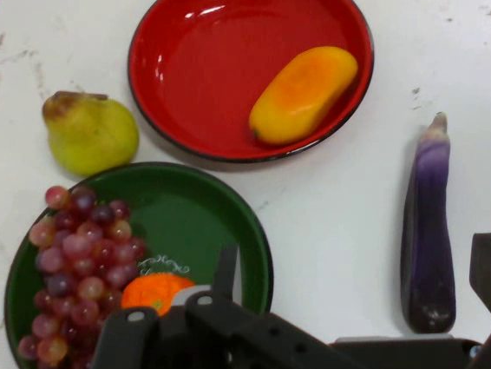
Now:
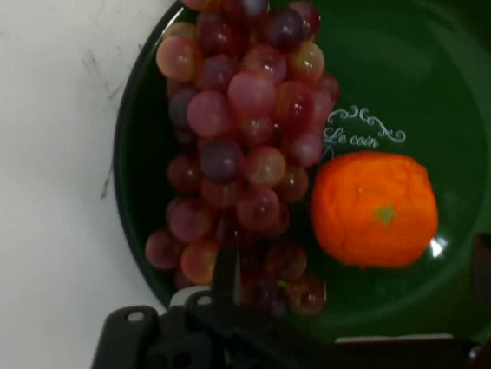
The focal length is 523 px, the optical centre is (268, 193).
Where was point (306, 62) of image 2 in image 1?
[119, 230]
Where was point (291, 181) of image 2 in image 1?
[111, 298]
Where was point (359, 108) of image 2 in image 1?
[161, 256]
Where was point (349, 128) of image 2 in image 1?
[155, 268]
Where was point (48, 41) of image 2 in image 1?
out of view
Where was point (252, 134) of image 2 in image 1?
[81, 269]
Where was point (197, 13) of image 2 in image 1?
[56, 211]
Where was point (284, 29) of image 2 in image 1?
[101, 213]
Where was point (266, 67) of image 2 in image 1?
[89, 232]
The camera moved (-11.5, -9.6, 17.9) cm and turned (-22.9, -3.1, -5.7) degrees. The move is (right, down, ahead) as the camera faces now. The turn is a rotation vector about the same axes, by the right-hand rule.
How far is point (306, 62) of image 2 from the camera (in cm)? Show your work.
In image 1: (119, 230)
Lens distortion: small
Without the rotation = (119, 230) rotated by (22.9, 3.1, 5.7) degrees = (149, 1)
Shift in x = 149 - 306 = -157 px
Pixels from centre = 149 - 268 = -119 px
Depth = (focal length * move right - pixels from centre * move ahead) / shift = (523 * (-11.5) - (-119) * 17.9) / (-157) = (-6014.5 - (-2130.1)) / (-157) = -3884.4 / (-157) = 24.7 cm
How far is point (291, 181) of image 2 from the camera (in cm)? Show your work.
In image 1: (111, 298)
Lens distortion: small
Without the rotation = (111, 298) rotated by (22.9, 3.1, 5.7) degrees = (142, 72)
Shift in x = 142 - 291 = -149 px
Pixels from centre = 142 - 268 = -126 px
Depth = (focal length * move right - pixels from centre * move ahead) / shift = (523 * (-11.5) - (-126) * 17.9) / (-149) = (-6014.5 - (-2255.4)) / (-149) = -3759.1 / (-149) = 25.2 cm
